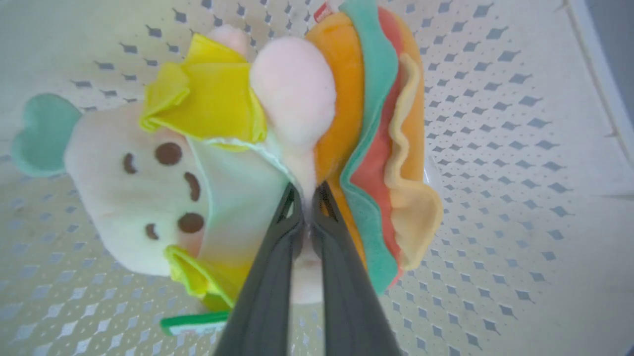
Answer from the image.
The camera's distance to the spot at 424,333 is greater than its distance to the spot at 565,111 by 4.7 centimeters.
The camera's distance to the spot at 59,208 is greater than its distance to the spot at 544,84 by 3.8 centimeters.
The camera's distance to the spot at 90,232 is greater than its distance to the spot at 491,21 by 5.4 centimeters.
The spot at 571,273 is at a depth of 11.4 centimeters.
The spot at 90,232 and the spot at 59,208 are 2.7 centimeters apart.
